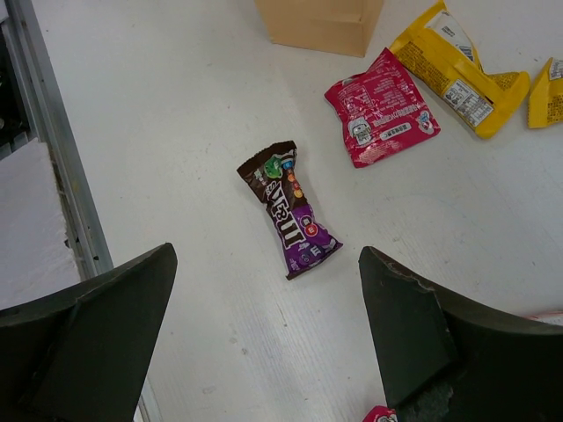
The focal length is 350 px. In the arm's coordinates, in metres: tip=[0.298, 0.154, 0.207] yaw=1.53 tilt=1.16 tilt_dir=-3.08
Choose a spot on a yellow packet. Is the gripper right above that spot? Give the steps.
Yellow packet: at (435, 48)
Going straight down, the gripper lands at: (320, 283)
Gap right in the image ≈ 0.119 m
Gap up in the image ≈ 0.214 m
Image right, in the arm's axes = (cos(yaw), sin(yaw)) = (cos(1.53), sin(1.53)) = (0.041, 0.999)
Image up, in the arm's axes = (-sin(yaw), cos(yaw)) = (-0.999, 0.041)
Move = gap right * image right + gap up * image up = 0.119 * (0.041, 0.999) + 0.214 * (-0.999, 0.041) = (-0.209, 0.128) m
Target = tip + move = (0.298, 0.154) + (-0.209, 0.128) = (0.089, 0.282) m
Length of the move = sqrt((-0.209)^2 + 0.128^2) = 0.245 m
Lined up (within 0.02 m)? 0.245 >= 0.02, so no
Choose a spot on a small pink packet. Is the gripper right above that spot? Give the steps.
Small pink packet: at (385, 116)
Going straight down, the gripper lands at: (320, 283)
Gap right in the image ≈ 0.071 m
Gap up in the image ≈ 0.160 m
Image right, in the arm's axes = (cos(yaw), sin(yaw)) = (cos(1.53), sin(1.53)) = (0.041, 0.999)
Image up, in the arm's axes = (-sin(yaw), cos(yaw)) = (-0.999, 0.041)
Move = gap right * image right + gap up * image up = 0.071 * (0.041, 0.999) + 0.160 * (-0.999, 0.041) = (-0.157, 0.077) m
Target = tip + move = (0.298, 0.154) + (-0.157, 0.077) = (0.141, 0.231) m
Length of the move = sqrt((-0.157)^2 + 0.077^2) = 0.175 m
Lined up (within 0.02 m)? 0.175 >= 0.02, so no
